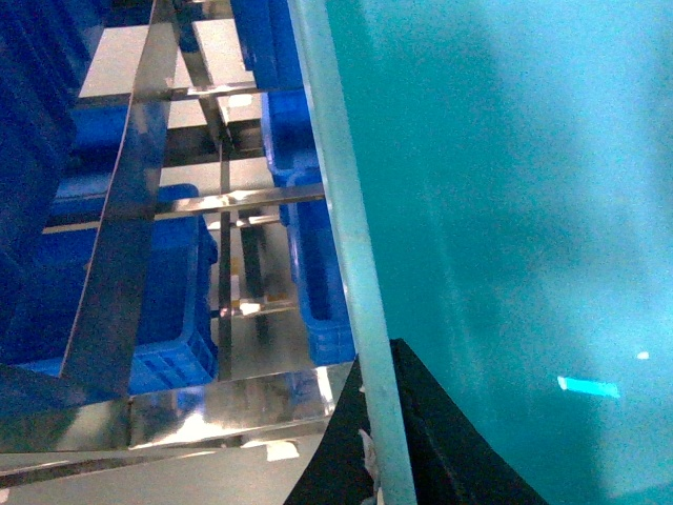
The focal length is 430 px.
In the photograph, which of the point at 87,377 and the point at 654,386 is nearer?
the point at 654,386

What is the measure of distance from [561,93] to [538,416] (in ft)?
0.409

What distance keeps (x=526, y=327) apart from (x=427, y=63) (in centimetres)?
10.6

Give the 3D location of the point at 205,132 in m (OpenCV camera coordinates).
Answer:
(-0.296, -0.272, 0.915)

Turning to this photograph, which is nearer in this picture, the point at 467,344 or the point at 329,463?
the point at 329,463

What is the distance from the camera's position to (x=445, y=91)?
165mm

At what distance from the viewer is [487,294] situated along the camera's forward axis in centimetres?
15.7

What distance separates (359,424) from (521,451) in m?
0.105

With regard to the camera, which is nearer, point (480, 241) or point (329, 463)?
point (329, 463)

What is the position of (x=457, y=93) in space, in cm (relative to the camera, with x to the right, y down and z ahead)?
(4.3, -6.4, 16.5)

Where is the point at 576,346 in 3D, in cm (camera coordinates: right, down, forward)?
(8.6, 3.2, 15.8)

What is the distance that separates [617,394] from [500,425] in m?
0.048

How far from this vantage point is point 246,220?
2.894 ft

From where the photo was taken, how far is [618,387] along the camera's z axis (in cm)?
15.9

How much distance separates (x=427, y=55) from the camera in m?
0.165

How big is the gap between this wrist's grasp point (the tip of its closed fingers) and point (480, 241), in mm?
78

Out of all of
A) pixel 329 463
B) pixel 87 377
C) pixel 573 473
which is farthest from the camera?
pixel 87 377

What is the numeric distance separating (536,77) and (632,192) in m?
0.060

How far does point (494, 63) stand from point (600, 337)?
11.2cm

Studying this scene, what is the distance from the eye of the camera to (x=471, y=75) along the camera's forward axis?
166 mm

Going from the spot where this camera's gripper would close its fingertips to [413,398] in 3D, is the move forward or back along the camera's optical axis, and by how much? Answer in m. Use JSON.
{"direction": "back", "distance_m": 0.023}

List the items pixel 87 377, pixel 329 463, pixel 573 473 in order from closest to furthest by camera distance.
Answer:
pixel 329 463 → pixel 573 473 → pixel 87 377

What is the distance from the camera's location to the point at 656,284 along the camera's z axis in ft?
0.549

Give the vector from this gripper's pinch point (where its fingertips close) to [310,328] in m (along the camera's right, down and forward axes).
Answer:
(-0.054, 0.068, 0.467)

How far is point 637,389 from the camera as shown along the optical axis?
159mm

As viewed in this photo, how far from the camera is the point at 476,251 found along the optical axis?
159 mm

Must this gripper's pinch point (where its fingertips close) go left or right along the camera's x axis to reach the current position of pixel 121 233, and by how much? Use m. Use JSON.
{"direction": "left", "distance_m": 0.190}
